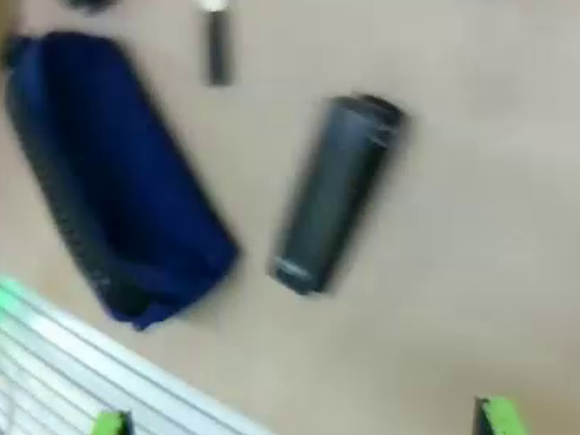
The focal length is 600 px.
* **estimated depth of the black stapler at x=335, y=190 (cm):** 30.8
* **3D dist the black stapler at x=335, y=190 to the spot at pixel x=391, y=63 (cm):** 9.0
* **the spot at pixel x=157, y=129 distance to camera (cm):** 39.7
